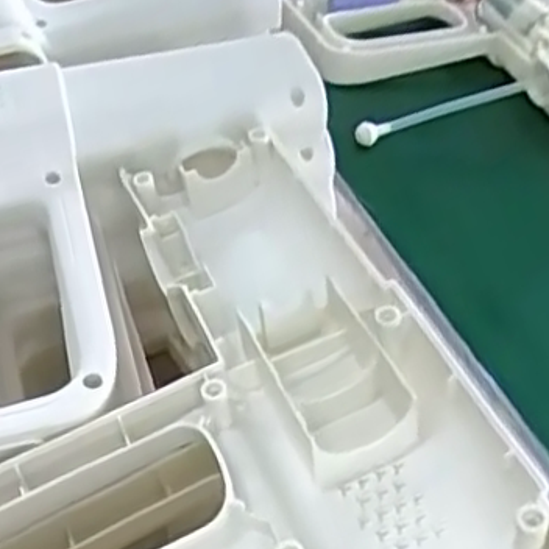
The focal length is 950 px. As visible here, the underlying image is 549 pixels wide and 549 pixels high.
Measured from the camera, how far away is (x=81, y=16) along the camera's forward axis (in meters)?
0.43

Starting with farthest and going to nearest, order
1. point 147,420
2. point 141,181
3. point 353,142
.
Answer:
1. point 353,142
2. point 141,181
3. point 147,420

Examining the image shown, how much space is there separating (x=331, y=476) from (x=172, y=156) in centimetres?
15.1

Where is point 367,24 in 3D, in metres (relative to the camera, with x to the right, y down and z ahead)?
(0.063, -0.175, 0.679)

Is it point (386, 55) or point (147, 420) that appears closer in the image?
point (147, 420)

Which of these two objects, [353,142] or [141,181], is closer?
[141,181]

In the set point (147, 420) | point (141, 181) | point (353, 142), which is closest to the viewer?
point (147, 420)

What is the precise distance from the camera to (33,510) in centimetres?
28.0

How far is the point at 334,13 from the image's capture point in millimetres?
676

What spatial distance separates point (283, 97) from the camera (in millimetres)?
390

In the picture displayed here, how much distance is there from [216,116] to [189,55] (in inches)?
1.17

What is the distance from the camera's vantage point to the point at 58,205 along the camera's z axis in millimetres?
353

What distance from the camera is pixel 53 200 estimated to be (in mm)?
353

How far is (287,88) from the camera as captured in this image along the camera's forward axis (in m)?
0.39

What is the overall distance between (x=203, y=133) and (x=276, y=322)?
0.317ft

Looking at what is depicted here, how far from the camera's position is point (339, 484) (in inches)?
11.75

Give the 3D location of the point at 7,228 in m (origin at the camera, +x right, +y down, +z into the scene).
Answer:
(-0.104, -0.018, 0.360)

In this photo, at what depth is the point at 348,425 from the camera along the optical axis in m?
0.32

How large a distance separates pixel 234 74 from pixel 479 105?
29.7 centimetres

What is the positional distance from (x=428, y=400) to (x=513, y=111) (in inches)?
15.08

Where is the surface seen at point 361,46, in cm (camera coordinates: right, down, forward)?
(5.7, -15.4, 65.4)

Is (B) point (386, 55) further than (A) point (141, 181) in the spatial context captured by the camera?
Yes
